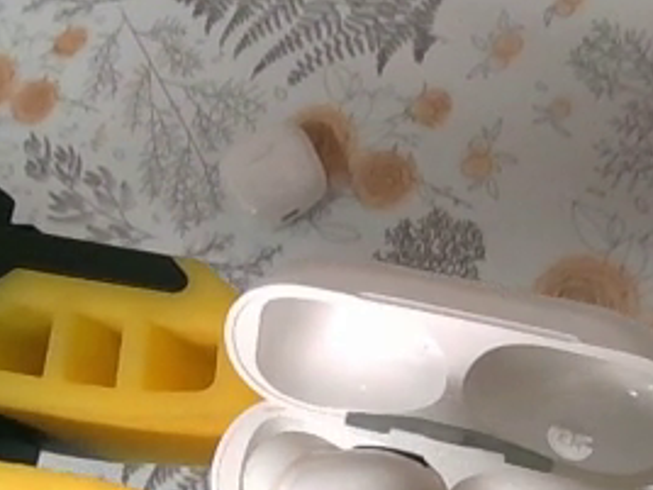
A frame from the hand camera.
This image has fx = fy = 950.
Let me know the depth of point (325, 430). Roughly is fine. Roughly 13 cm.
What distance is point (315, 286) from the camera at? Roughly is fine. Roughly 12 cm.
What depth would a depth sensor at the camera report for point (274, 371)? Roughly is fine. Roughly 13 cm.
how far point (281, 15) from point (325, 430)
Roughly is fine. Roughly 38 cm.
